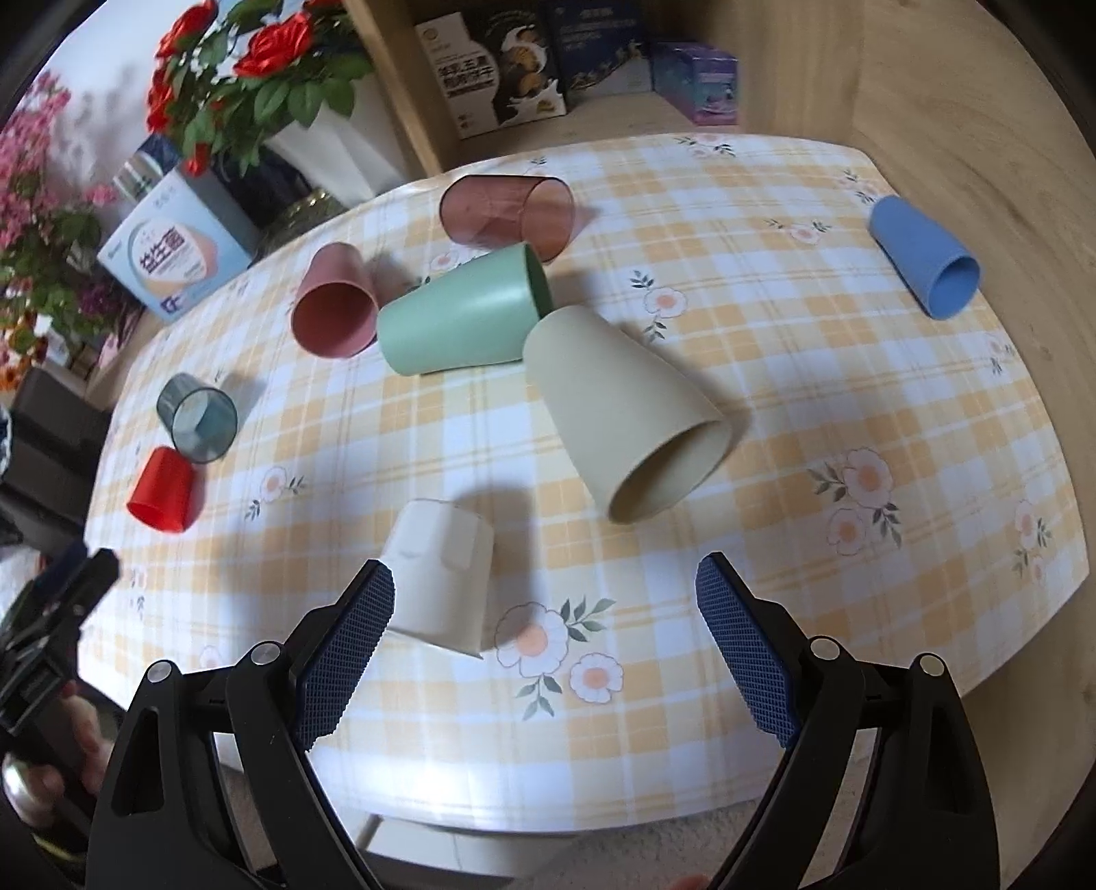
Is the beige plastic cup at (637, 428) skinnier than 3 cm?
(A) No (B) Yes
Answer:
(A)
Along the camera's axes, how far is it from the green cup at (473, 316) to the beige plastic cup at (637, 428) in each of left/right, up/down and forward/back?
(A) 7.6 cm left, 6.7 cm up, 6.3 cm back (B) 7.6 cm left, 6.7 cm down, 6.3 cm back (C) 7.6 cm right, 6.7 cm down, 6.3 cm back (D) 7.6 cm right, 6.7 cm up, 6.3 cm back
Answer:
(C)
